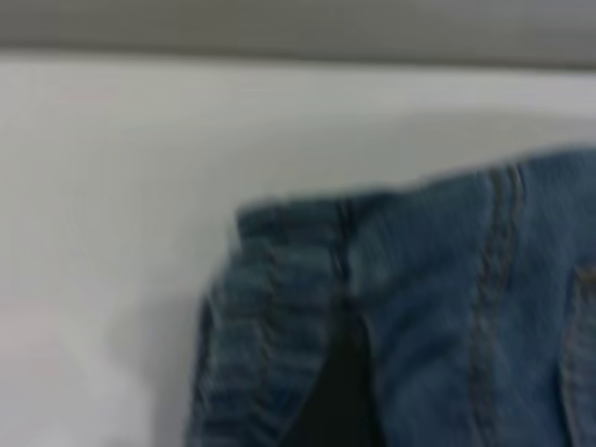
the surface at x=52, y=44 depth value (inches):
10.4
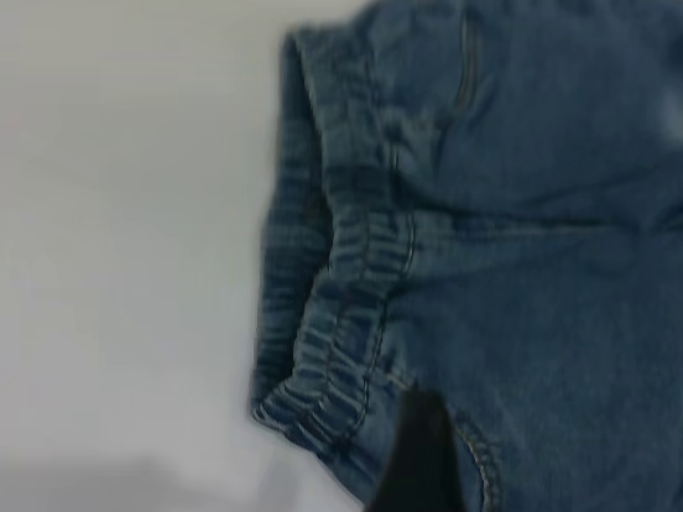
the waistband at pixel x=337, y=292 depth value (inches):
15.1
